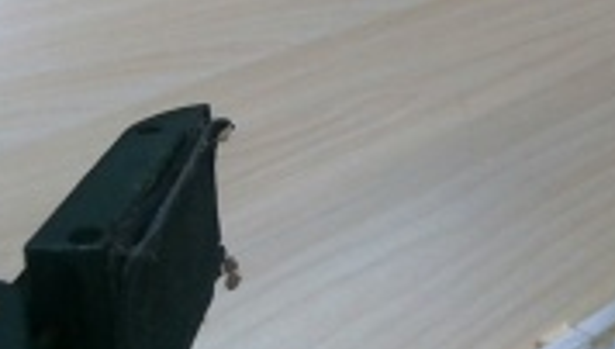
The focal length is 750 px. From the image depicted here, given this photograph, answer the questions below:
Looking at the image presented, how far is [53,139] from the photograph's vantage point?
1.114 feet

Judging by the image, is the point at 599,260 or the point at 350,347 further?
the point at 599,260

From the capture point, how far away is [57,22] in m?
0.373

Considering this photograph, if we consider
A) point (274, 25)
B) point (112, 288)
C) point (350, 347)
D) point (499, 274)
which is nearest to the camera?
point (112, 288)

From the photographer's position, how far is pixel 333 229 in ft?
1.096

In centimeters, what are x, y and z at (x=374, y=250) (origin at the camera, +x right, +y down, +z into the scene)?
(3.0, 3.3, 33.2)

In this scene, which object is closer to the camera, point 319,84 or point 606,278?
point 606,278

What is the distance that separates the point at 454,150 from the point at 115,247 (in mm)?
308

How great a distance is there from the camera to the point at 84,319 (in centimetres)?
7.1

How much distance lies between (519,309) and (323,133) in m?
0.120

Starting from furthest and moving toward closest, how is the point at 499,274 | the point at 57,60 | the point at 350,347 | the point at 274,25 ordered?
the point at 274,25, the point at 57,60, the point at 499,274, the point at 350,347

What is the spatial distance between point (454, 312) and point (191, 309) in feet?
0.810

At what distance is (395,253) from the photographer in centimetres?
33.1

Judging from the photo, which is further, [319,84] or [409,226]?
[319,84]

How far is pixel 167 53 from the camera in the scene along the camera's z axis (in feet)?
1.218

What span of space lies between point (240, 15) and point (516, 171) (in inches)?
6.39

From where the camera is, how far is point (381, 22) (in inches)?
15.78

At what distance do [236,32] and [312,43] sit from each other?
0.128ft

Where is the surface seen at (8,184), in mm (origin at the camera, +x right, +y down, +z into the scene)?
(-123, 3, 325)

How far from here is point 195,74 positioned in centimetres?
36.8

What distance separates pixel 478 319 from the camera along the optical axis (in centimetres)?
32.1

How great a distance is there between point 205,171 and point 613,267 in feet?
0.973

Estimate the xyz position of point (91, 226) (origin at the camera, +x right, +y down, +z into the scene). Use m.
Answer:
(-0.020, 0.005, 0.073)
